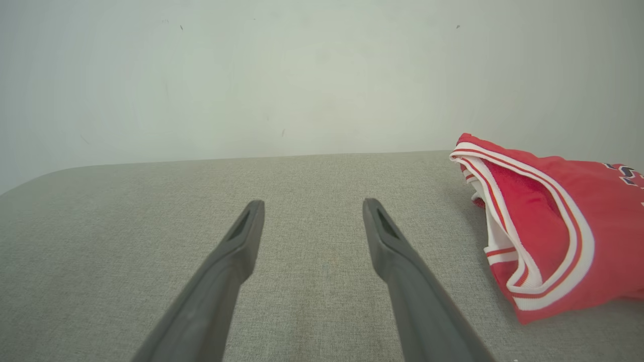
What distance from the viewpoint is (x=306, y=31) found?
1.633 feet

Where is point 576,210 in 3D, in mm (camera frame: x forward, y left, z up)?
(194, -209, -8)

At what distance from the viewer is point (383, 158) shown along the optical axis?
426mm

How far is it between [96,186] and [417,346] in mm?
525

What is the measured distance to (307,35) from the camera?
50.1cm

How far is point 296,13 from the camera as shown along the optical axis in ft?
1.581

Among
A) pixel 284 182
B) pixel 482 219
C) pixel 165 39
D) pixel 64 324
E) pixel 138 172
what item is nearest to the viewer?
pixel 64 324

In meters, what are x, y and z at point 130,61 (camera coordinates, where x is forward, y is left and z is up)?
(0.547, 0.440, 0.320)

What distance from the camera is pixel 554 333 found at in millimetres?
169

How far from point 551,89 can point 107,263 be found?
0.823 meters

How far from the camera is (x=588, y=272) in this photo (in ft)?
0.527

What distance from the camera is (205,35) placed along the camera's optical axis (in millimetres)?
513

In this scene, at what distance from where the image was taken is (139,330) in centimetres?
19.1

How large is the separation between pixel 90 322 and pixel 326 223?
0.226 m

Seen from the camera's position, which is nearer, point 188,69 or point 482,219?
point 482,219

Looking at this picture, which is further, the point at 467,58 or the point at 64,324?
the point at 467,58

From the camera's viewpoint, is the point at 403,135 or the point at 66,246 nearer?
the point at 66,246

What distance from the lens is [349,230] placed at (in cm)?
26.2

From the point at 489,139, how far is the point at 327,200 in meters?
0.492

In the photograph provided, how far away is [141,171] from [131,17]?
352mm

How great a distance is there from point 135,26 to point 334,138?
1.633ft

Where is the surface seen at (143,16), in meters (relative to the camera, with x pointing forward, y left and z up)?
(0.501, 0.380, 0.390)

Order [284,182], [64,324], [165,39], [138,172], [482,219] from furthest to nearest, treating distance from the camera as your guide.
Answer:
[165,39] → [138,172] → [284,182] → [482,219] → [64,324]
